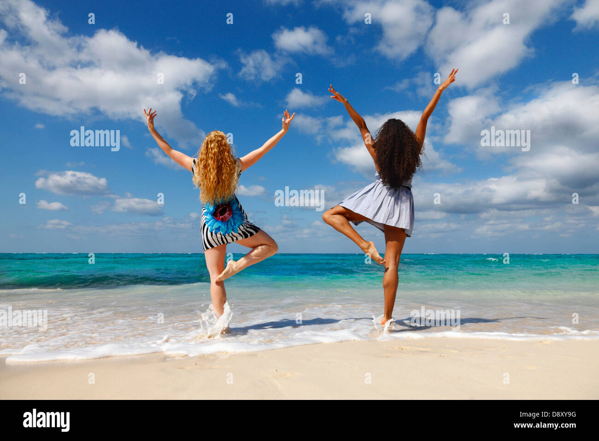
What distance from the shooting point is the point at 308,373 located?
95.0 inches

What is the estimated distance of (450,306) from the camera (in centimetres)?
655

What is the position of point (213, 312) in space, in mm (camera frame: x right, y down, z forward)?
(-1039, 1100, 3963)

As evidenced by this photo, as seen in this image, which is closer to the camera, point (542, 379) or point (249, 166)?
point (542, 379)

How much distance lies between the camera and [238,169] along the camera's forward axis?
3.82m

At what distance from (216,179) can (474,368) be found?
3.00 metres

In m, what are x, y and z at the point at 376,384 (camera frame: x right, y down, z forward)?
(0.51, 1.09, 2.19)

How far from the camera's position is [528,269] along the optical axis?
18125mm

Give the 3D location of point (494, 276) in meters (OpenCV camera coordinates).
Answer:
(8.58, 2.44, 14.48)

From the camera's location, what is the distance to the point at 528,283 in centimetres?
1156

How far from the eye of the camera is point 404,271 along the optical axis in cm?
1706

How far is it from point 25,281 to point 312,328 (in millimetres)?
13392

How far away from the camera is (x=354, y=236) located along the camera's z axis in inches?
151

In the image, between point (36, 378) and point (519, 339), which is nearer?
point (36, 378)

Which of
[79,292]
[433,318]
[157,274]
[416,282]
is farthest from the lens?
[157,274]

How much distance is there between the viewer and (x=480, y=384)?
218 cm

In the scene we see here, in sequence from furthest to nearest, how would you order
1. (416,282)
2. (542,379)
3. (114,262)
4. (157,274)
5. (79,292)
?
(114,262), (157,274), (416,282), (79,292), (542,379)

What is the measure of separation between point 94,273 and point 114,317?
11414 millimetres

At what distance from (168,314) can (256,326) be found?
1811 mm

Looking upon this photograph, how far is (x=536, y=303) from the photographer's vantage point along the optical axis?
7145 millimetres

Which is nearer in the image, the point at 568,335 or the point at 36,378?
the point at 36,378

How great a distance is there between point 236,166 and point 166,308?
141 inches

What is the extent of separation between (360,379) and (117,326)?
142 inches
